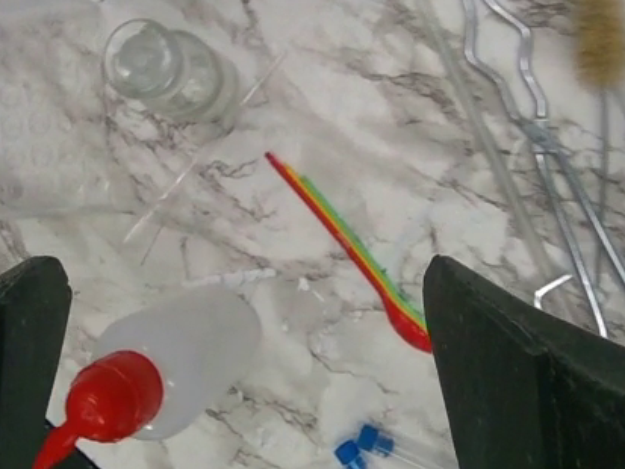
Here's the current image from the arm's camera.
How far off is the surface at column 67, row 351 from whoever took this picture?
A: 649 millimetres
B: 416 millimetres
C: 267 millimetres
B
How far off is the surface at column 395, row 115 from whoever took this picture?
A: 848 millimetres
B: 1291 millimetres
C: 366 millimetres
D: 558 millimetres
C
How far off is the surface at column 168, row 368 from whoever took this picture?
A: 115 millimetres
B: 181 millimetres
C: 284 millimetres
C
How far off is the surface at column 571, row 133 from whoever took this picture?
A: 227 millimetres
B: 350 millimetres
B
